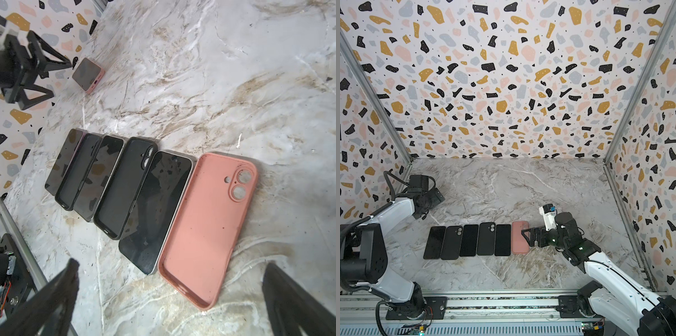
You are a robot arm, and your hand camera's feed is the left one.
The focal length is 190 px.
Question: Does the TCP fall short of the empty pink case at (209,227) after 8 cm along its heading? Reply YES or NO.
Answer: YES

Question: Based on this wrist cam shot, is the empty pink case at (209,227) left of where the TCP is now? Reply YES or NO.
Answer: NO

